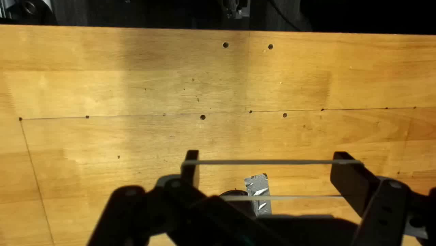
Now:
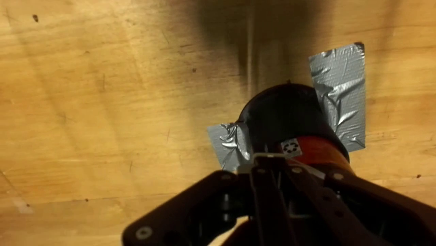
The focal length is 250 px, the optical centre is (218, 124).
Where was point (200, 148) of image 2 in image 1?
hidden
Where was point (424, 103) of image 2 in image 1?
[296, 199]
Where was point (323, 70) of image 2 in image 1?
[250, 184]
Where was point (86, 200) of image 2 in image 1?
out of view
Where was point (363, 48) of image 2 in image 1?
[266, 175]
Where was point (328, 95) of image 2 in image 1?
[253, 195]
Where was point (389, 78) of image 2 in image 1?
[279, 188]
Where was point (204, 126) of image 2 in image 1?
hidden
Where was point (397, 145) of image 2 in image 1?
hidden
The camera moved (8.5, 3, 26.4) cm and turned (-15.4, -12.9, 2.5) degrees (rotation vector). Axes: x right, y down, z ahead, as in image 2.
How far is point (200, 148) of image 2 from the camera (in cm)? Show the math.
In image 1: hidden, so can't triangulate
Depth ≈ 28.8 cm
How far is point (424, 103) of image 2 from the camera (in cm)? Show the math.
In image 1: (296, 199)
Lens distortion: small
Without the rotation = (296, 199) rotated by (15.4, 12.9, -2.5) degrees = (361, 128)
Disparity in x = 361 − 424 = -63 px
Pixels from centre = 361 − 218 = 143 px
Depth = (focal length × move right − pixels from centre × move ahead) / disparity = (250 × 8.5 − 143 × 26.4) / (-63) = (2125 − 3775.2) / (-63) = -1650.2 / (-63) = 26.2 cm
